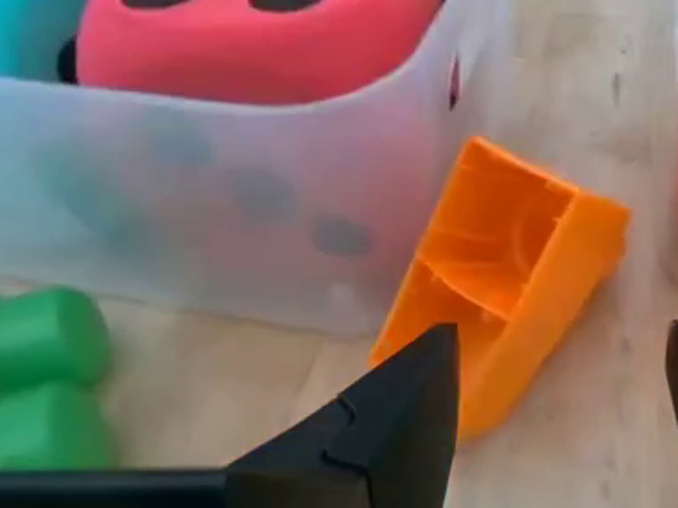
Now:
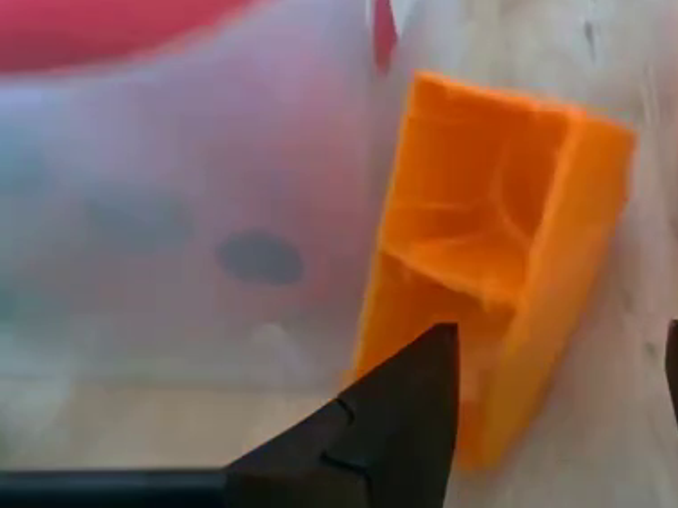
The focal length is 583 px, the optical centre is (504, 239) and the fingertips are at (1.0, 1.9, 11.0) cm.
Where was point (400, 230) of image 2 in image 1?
[435, 249]
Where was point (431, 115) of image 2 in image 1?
[475, 169]
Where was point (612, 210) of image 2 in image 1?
[598, 261]
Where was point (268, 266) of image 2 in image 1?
[345, 244]
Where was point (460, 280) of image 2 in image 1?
[469, 295]
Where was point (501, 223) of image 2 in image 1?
[513, 257]
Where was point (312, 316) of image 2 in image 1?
[374, 281]
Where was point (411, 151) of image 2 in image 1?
[456, 193]
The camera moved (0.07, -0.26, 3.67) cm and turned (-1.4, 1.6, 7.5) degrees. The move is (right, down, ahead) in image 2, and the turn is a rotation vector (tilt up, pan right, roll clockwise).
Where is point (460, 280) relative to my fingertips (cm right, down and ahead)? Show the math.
Same point in image 1: (469, 295)
Lens distortion: small
With the camera's turn undone = (469, 295) rotated by (1.4, -1.6, -7.5) degrees = (459, 286)
Parallax in y = 286 - 280 = 6 px, too small to triangulate
Estimated depth: about 9.7 cm
Right of the camera = (x - centre x) * depth / focal length = (460 - 504) * 9.7 / 583 = -0.7 cm
Down from the camera = (y - centre y) * depth / focal length = (280 - 239) * 9.7 / 583 = 0.7 cm
From the fingertips = (right, down, depth) - fingertips = (-0.7, 0.7, 9.7) - (1.0, 1.9, 11.0) = (-1.7, -1.2, -1.3) cm
Between the fingers? maybe
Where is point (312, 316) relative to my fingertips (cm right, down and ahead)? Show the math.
Same point in image 1: (374, 281)
Lens distortion: small
With the camera's turn undone = (374, 281) rotated by (1.4, -1.6, -7.5) degrees = (363, 285)
Parallax in x = 363 - 312 = 51 px
Pixels from centre = 363 - 504 = -141 px
Depth = (focal length * move right - pixels from centre * move ahead) / parallax = (583 * 0.07 - (-141) * 3.67) / 51 = (40.81 - (-517.47)) / 51 = 558.28 / 51 = 10.9 cm
Right of the camera = (x - centre x) * depth / focal length = (312 - 504) * 10.9 / 583 = -3.6 cm
Down from the camera = (y - centre y) * depth / focal length = (316 - 239) * 10.9 / 583 = 1.4 cm
From the fingertips = (right, down, depth) - fingertips = (-3.6, 1.4, 10.9) - (1.0, 1.9, 11.0) = (-4.6, -0.5, -0.1) cm
Between the fingers? maybe
